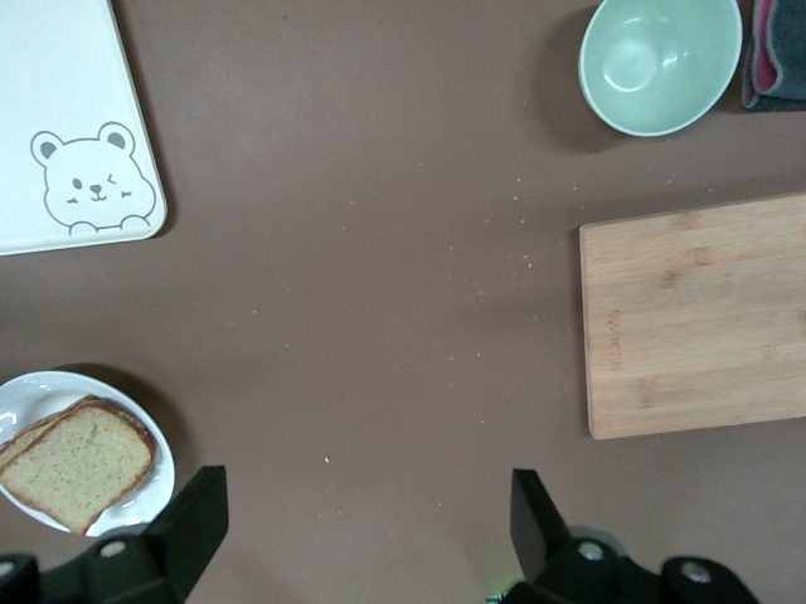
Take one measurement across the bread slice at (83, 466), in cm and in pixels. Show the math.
True size ≈ 11.1 cm
Edge pixels: (46, 427), (115, 501)
Apparent size = sqrt((115 - 46)^2 + (501 - 427)^2) = 101 px
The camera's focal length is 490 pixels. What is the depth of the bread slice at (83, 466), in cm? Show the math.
Depth = focal length * true size / apparent size = 490 * 11.1 / 101 = 53.9 cm
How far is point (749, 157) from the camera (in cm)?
44.0
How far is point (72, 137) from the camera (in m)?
0.465
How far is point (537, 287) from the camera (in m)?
0.491
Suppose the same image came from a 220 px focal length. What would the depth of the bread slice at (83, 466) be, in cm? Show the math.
Depth = focal length * true size / apparent size = 220 * 11.1 / 101 = 24.2 cm
